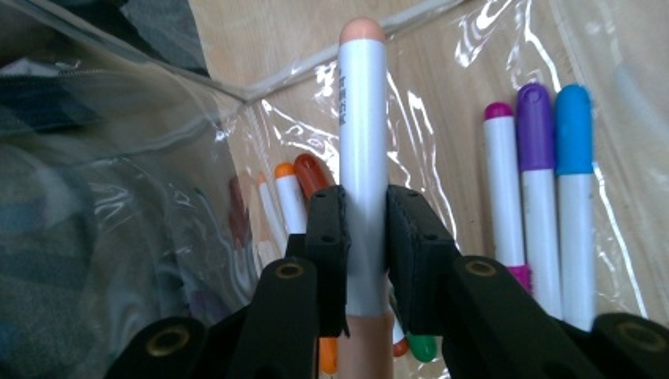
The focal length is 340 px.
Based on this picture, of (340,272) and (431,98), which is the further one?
(431,98)

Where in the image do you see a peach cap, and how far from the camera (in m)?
(363,343), 0.104 m

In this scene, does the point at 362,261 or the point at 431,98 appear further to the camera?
the point at 431,98

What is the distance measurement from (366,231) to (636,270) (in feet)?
0.560

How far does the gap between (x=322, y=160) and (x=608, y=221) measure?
0.166m

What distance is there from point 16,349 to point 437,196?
0.888 ft

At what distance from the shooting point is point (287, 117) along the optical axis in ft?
0.760

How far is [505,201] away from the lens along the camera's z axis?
0.184 metres

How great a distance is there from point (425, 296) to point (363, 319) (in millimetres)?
33

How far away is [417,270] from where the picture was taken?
0.077 meters

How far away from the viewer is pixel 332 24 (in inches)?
8.79

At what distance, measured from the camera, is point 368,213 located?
0.109m

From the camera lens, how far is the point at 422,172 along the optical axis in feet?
0.688

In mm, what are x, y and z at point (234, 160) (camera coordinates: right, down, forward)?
(-70, -21, 242)

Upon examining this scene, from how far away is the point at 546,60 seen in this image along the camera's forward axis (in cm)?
19.2

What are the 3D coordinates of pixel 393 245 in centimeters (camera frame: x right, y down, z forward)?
(1.7, 1.6, 10.0)

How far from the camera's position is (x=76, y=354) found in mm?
218

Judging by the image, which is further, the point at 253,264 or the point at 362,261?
the point at 253,264
